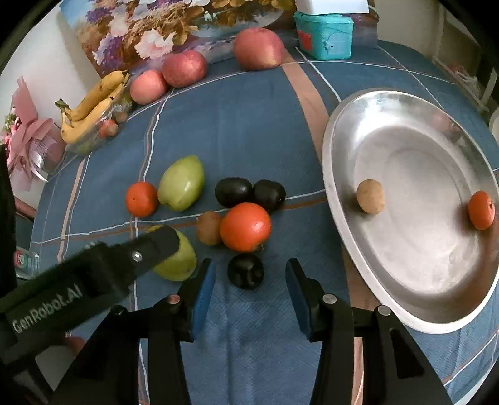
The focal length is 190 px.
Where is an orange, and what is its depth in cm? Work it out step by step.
Pixel: (245, 228)
Opposite edges: (227, 246), (264, 208)
Apparent size = √((264 − 227)² + (246 − 208)²) = 53 px
Actual size ≈ 3.6 cm
Depth = focal length × actual size ÷ apparent size = 190 × 3.6 ÷ 53 = 12.9 cm
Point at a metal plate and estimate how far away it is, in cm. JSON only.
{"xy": [366, 140], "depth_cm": 15.0}
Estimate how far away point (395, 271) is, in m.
0.11
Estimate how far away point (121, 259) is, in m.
0.06
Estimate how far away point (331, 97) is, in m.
0.17
